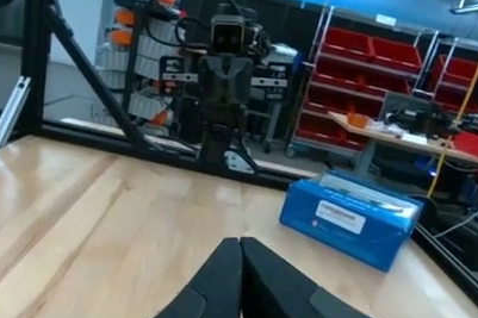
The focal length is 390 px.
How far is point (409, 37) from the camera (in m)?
3.61
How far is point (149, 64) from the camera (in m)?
2.47
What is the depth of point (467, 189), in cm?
343.0
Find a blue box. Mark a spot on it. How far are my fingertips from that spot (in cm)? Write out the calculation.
Where the fingertips would meet: at (233, 251), depth ≈ 10.9 cm
Blue box: at (355, 216), depth ≈ 51.9 cm
Forward = object depth - fingertip depth = 51.9 - 10.9 = 41.0 cm
Right of the fingertips ≈ 20.5 cm
Down from the fingertips ≈ 2.2 cm
Distance = √(forward² + right² + down²) = √(41.0² + 20.5² + 2.2²) = 45.9 cm
